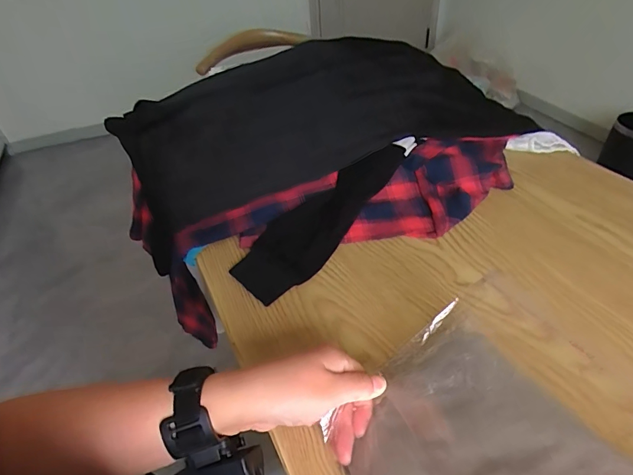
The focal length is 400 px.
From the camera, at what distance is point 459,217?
527 mm

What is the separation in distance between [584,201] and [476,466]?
0.438 m

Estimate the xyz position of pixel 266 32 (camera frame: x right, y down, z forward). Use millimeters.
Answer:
(-163, -672, 1306)

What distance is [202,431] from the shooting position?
0.923 ft

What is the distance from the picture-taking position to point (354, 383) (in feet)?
1.024

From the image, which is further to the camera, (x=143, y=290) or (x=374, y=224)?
(x=143, y=290)

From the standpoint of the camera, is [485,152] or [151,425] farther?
[485,152]

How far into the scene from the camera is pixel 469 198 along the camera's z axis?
547mm

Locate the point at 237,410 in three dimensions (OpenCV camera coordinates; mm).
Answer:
(-57, 124, 286)

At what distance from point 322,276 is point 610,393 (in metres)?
0.295

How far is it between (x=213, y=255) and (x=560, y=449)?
40.6cm

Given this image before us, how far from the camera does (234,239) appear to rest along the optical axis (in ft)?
1.733

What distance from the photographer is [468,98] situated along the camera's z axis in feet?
2.234

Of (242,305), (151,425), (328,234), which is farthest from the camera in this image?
(328,234)

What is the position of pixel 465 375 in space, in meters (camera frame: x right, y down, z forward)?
(0.120, 0.111, 0.320)

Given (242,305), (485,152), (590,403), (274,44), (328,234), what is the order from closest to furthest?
(590,403)
(242,305)
(328,234)
(485,152)
(274,44)

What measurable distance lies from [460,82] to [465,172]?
0.757 ft

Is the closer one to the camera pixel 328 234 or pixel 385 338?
pixel 385 338

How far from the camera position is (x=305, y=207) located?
53.9 centimetres

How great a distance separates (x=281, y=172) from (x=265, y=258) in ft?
0.450

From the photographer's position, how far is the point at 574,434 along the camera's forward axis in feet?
0.933

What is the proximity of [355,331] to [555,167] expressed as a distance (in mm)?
440

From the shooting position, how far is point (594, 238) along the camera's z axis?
0.496 meters
